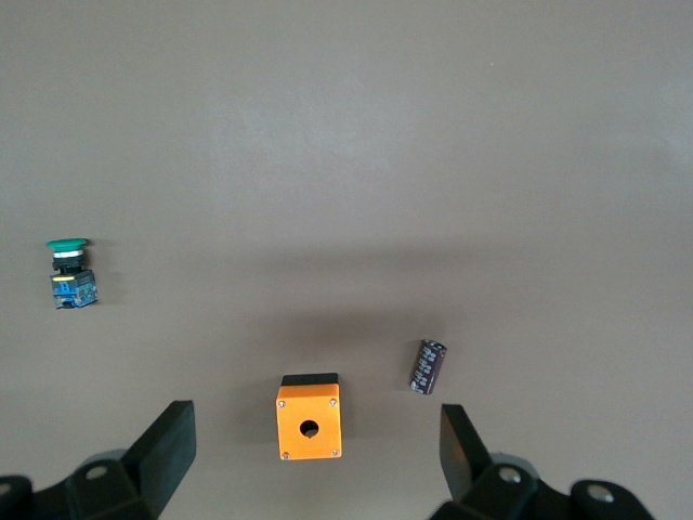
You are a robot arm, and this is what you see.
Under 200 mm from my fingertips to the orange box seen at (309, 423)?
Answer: No
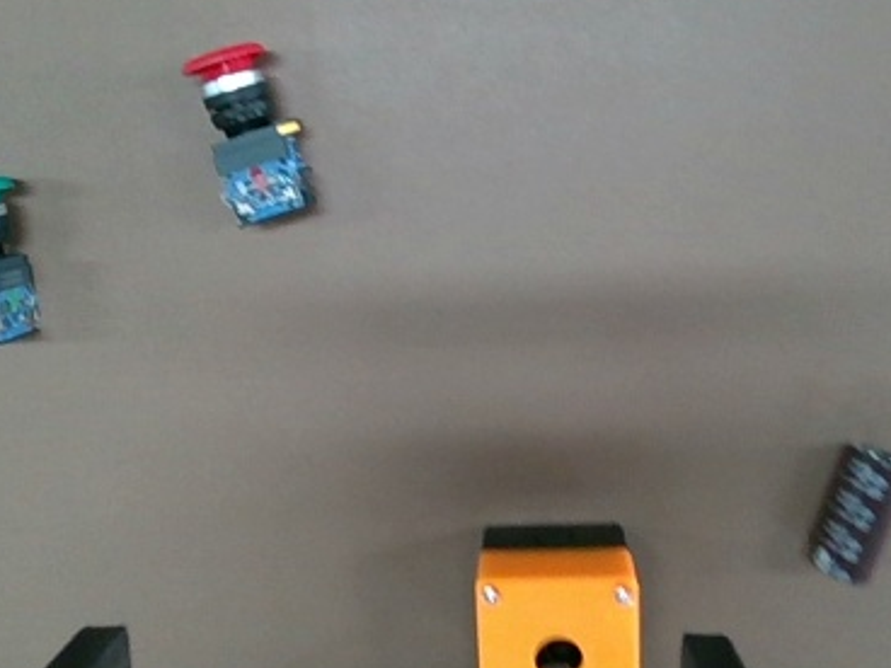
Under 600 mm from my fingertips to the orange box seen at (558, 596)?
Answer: Yes
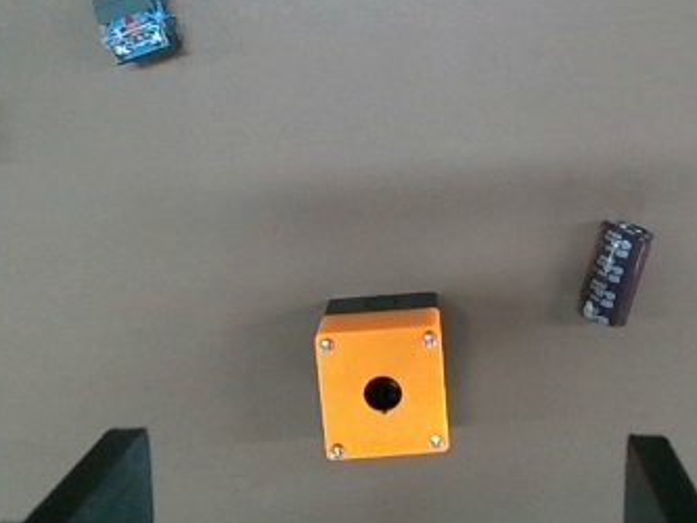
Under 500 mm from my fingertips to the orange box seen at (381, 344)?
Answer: Yes
